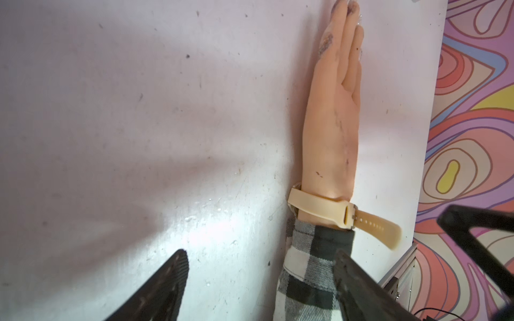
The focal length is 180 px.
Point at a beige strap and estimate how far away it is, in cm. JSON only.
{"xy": [340, 212], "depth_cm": 14.9}
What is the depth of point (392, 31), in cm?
27.6
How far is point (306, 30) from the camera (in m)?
0.16
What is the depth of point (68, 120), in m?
0.08
